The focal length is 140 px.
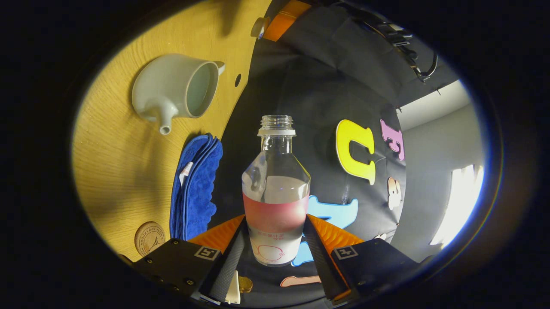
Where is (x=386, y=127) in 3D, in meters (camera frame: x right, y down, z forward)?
(0.862, -0.267, 0.783)

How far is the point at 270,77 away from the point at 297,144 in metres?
0.376

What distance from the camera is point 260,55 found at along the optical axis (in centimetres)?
51.6

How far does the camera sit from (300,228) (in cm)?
11.4

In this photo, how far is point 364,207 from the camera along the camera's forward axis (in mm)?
548

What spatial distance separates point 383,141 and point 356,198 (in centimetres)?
53.1

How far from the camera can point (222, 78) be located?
252 millimetres

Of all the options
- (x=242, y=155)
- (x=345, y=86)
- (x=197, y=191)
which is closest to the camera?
(x=197, y=191)

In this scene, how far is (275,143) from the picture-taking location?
0.352ft

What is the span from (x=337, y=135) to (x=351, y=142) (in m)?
0.094

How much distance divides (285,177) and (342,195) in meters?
0.531

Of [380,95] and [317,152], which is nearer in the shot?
[317,152]

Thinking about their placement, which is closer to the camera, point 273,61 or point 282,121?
point 282,121

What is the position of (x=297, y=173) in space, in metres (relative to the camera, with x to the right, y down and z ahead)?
(0.017, 0.013, 0.105)

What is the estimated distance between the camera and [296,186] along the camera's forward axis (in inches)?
3.88

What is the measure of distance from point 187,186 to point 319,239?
20.9 centimetres

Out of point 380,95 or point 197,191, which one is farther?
point 380,95

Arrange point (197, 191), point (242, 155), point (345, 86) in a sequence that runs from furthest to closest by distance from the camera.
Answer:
point (345, 86) > point (242, 155) > point (197, 191)

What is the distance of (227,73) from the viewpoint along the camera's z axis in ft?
0.880

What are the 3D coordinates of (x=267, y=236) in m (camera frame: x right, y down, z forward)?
(-0.007, 0.079, 0.104)

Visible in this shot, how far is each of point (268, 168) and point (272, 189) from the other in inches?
0.70

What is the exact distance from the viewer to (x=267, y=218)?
0.099m

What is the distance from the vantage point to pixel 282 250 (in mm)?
108
